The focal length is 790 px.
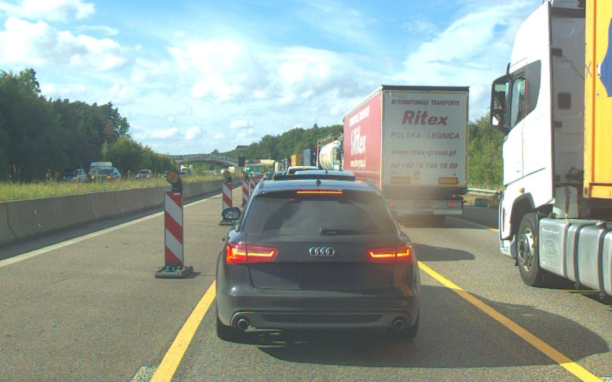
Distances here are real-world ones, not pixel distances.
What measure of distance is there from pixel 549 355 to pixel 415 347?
1132 mm

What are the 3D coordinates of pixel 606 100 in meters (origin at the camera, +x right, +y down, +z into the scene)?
(3.29, -0.94, 8.56)

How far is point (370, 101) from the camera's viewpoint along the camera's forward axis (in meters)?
26.1

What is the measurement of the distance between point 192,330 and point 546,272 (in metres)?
5.24

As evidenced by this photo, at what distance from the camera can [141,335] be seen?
7440 mm

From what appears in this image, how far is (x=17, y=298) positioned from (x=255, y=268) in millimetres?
4264

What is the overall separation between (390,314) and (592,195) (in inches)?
146

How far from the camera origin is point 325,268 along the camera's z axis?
6.48 metres

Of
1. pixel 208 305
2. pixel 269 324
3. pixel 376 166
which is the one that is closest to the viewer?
pixel 269 324

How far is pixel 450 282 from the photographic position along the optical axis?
1126 cm

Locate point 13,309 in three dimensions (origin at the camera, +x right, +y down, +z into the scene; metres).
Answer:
(-3.24, 1.25, 8.78)

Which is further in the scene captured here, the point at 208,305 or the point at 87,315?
the point at 208,305

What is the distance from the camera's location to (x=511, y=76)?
11.9 meters

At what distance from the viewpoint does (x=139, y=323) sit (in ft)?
26.0

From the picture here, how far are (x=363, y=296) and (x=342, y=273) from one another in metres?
0.24

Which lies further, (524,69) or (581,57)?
(524,69)

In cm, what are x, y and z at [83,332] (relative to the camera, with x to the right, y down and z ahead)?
(-208, 127, 742)

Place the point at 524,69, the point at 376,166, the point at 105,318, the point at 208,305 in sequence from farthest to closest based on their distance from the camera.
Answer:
the point at 376,166 → the point at 524,69 → the point at 208,305 → the point at 105,318

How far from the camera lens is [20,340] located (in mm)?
7100

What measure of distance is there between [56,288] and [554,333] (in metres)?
6.18

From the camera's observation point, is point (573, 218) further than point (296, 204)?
Yes

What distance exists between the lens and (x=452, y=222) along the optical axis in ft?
81.5

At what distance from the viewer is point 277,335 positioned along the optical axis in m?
6.41
